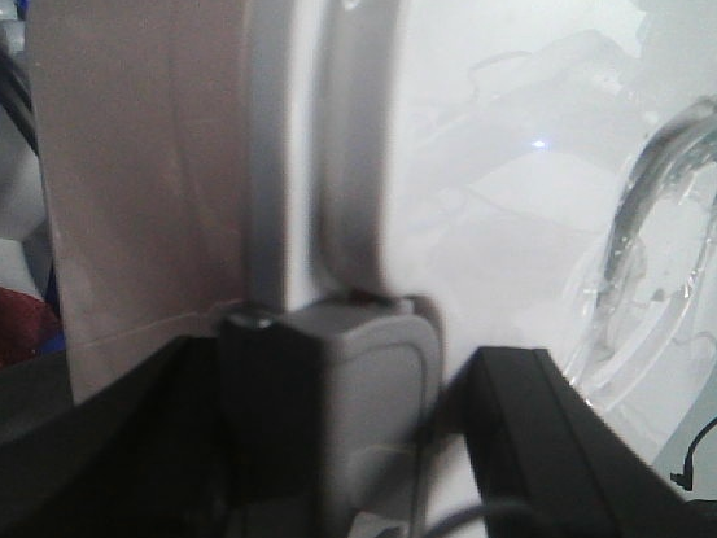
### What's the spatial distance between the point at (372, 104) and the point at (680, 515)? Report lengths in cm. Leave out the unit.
6.0

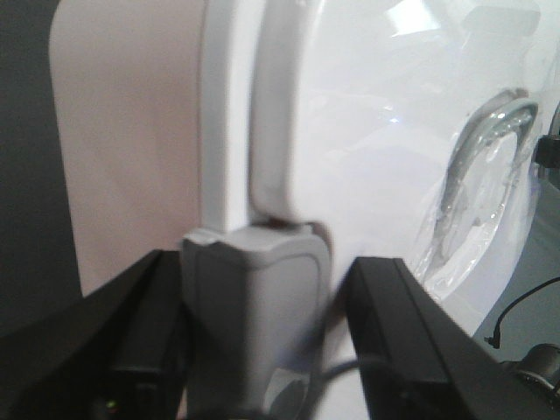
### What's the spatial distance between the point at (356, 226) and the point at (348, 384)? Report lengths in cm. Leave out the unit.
7.6

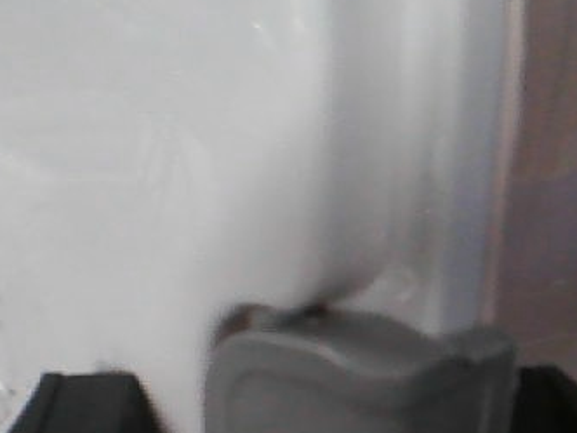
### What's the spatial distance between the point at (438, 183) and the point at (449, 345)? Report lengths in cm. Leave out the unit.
1.6

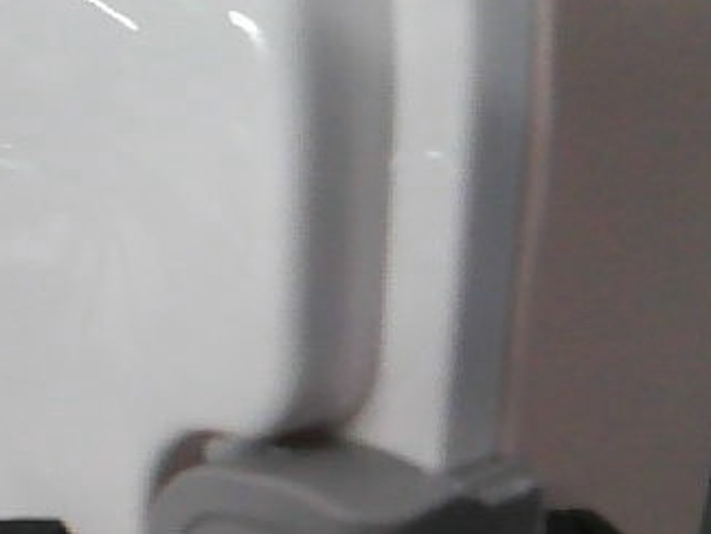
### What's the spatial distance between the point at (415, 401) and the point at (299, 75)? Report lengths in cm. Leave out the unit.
2.7

